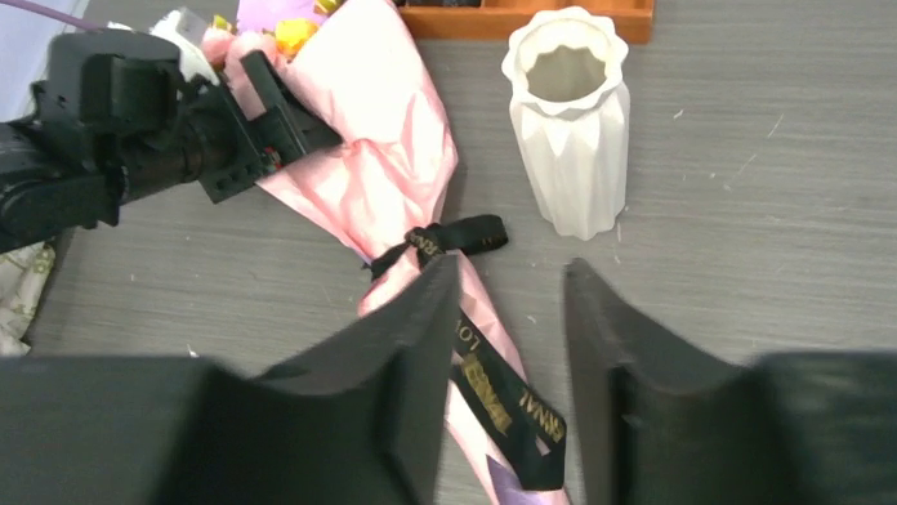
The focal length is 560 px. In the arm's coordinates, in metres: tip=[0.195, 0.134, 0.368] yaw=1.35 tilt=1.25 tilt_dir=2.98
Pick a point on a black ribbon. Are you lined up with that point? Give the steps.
Black ribbon: at (520, 420)
Where the gripper would land if it went straight down: (578, 372)
Error right in the picture ≈ -0.039 m
Error up in the picture ≈ -0.040 m
Picture right, in the arm's axes = (cos(yaw), sin(yaw)) = (cos(1.35), sin(1.35)) = (0.219, 0.976)
Picture up, in the arm's axes = (-sin(yaw), cos(yaw)) = (-0.976, 0.219)
Move = error right * picture right + error up * picture up = -0.039 * (0.219, 0.976) + (-0.040) * (-0.976, 0.219) = (0.030, -0.047) m
Goal = tip + move = (0.195, 0.134) + (0.030, -0.047) = (0.225, 0.087) m
Length of the move = sqrt(0.030^2 + (-0.047)^2) = 0.056 m
Lined up (within 0.02 m)? 0.056 >= 0.02, so no
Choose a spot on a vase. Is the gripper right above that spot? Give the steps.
Vase: at (569, 50)
Where the gripper would land if it went straight down: (578, 372)
Error right in the picture ≈ 0.012 m
Error up in the picture ≈ 0.175 m
Picture right, in the arm's axes = (cos(yaw), sin(yaw)) = (cos(1.35), sin(1.35)) = (0.219, 0.976)
Picture up, in the arm's axes = (-sin(yaw), cos(yaw)) = (-0.976, 0.219)
Move = error right * picture right + error up * picture up = 0.012 * (0.219, 0.976) + 0.175 * (-0.976, 0.219) = (-0.168, 0.050) m
Goal = tip + move = (0.195, 0.134) + (-0.168, 0.050) = (0.027, 0.184) m
Length of the move = sqrt((-0.168)^2 + 0.050^2) = 0.175 m
Lined up (within 0.02 m)? 0.175 >= 0.02, so no
